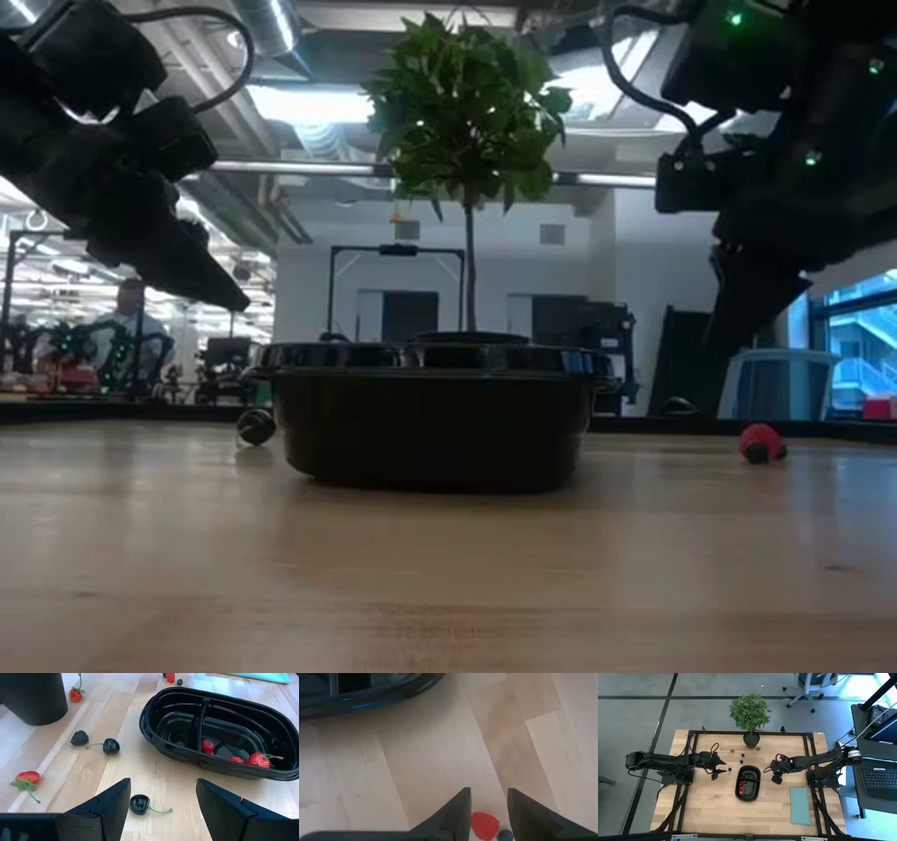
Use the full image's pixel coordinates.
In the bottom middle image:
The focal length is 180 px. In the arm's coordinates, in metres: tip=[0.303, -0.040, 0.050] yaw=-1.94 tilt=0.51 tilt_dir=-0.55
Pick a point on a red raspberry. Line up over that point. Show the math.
Red raspberry: at (484, 826)
Where the gripper would land: (478, 799)
Offset right in the picture: about 0.004 m
Offset up in the picture: about -0.023 m
Picture right, in the arm's axes = (cos(yaw), sin(yaw)) = (cos(-1.94), sin(-1.94)) = (-0.361, -0.933)
Picture up, in the arm's axes = (-sin(yaw), cos(yaw)) = (0.933, -0.361)
Move = offset right * picture right + offset up * picture up = 0.004 * (-0.361, -0.933) + (-0.023) * (0.933, -0.361) = (-0.023, 0.005) m
Target = tip + move = (0.303, -0.040) + (-0.023, 0.005) = (0.280, -0.035) m
Distance to move = sqrt((-0.023)^2 + 0.005^2) = 0.024 m
Lined up already (within 0.02 m)? 0.024 >= 0.02, so no
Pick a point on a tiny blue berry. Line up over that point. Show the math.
Tiny blue berry: at (504, 837)
Where the gripper would land: (478, 799)
Offset right in the picture: about 0.024 m
Offset up in the picture: about -0.035 m
Picture right, in the arm's axes = (cos(yaw), sin(yaw)) = (cos(-1.94), sin(-1.94)) = (-0.361, -0.933)
Picture up, in the arm's axes = (-sin(yaw), cos(yaw)) = (0.933, -0.361)
Move = offset right * picture right + offset up * picture up = 0.024 * (-0.361, -0.933) + (-0.035) * (0.933, -0.361) = (-0.041, -0.010) m
Target = tip + move = (0.303, -0.040) + (-0.041, -0.010) = (0.262, -0.050) m
Distance to move = sqrt((-0.041)^2 + (-0.010)^2) = 0.042 m
Lined up already (within 0.02 m)? 0.042 >= 0.02, so no
